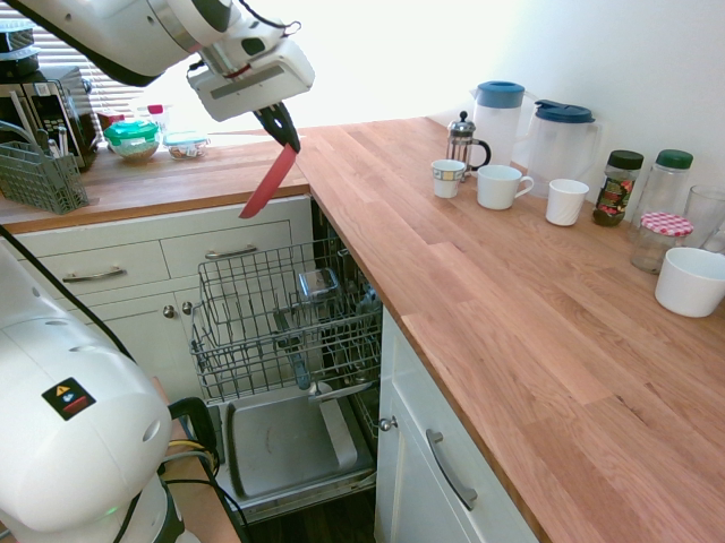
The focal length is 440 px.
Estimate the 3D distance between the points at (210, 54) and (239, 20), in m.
0.063
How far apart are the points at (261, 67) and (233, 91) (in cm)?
7.6
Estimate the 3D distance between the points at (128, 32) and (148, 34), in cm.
2.3
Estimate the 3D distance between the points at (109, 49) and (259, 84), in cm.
21.5
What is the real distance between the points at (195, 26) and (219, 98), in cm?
20.1
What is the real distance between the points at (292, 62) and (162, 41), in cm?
17.7
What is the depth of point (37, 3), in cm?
41.1
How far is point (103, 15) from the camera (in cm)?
50.8
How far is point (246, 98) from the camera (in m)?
0.701
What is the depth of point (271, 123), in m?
0.737
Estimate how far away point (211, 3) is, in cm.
51.1
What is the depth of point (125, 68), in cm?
53.8
